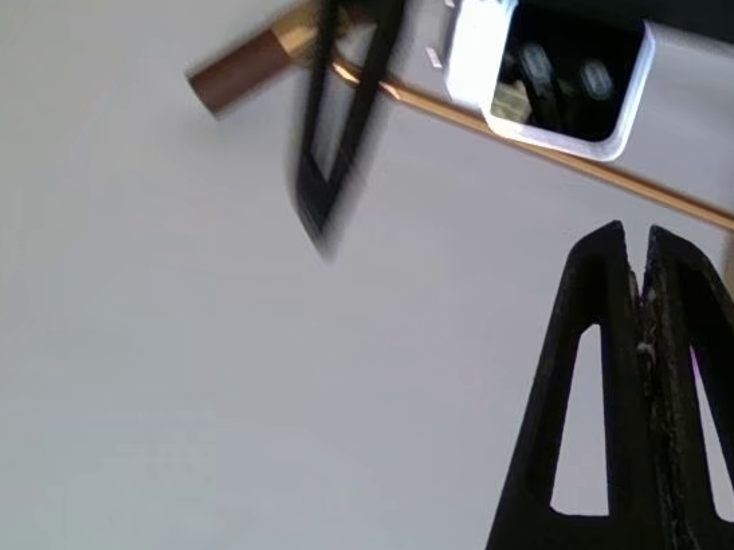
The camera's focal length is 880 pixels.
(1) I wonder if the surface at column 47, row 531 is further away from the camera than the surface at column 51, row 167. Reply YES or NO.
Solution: NO
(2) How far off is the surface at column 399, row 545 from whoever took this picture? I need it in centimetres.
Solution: 52.3 centimeters
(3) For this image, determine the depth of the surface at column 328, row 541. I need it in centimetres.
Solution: 51.9 centimeters
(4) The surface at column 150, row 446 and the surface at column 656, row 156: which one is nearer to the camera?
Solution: The surface at column 150, row 446
